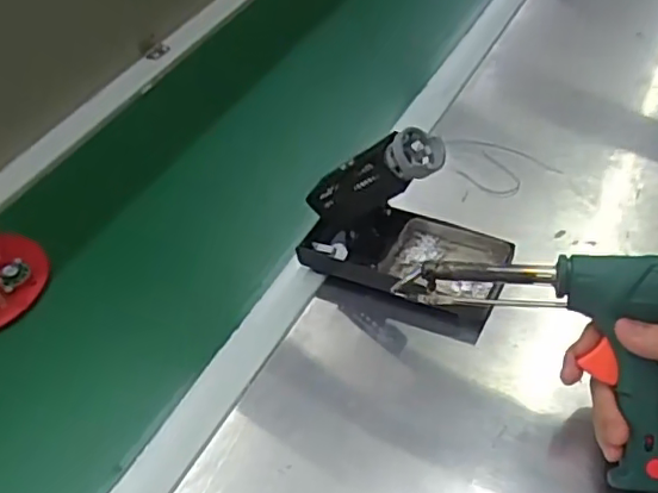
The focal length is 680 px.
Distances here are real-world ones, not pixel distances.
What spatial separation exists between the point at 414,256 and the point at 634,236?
19.8 cm

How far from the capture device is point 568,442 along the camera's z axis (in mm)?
456

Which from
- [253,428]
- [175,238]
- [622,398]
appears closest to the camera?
[622,398]

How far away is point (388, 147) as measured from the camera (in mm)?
489

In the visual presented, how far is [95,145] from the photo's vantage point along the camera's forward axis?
37.44 inches

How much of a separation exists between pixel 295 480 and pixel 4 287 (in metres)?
0.33

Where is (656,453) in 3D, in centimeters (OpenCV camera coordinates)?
(19.7, 12.4, 38.2)

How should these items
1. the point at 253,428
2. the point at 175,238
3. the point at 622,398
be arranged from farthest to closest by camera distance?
the point at 175,238
the point at 253,428
the point at 622,398

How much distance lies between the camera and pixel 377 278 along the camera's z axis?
548 millimetres

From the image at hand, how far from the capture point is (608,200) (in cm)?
61.7

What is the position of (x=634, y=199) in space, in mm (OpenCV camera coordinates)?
(278, -42, 603)

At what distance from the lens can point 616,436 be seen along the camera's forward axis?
385 mm

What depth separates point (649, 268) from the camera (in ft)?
1.28

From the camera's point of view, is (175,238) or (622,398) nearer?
(622,398)

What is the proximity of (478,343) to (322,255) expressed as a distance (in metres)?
0.15

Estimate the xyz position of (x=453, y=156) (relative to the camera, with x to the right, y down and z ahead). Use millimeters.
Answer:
(121, -85, 662)

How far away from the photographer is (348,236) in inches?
22.69

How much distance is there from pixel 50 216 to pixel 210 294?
250 millimetres

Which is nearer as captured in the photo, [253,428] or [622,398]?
[622,398]

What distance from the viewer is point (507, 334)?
1.661 ft

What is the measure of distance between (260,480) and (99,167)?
2.088 feet

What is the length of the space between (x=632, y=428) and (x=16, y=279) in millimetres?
520

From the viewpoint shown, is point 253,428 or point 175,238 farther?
point 175,238
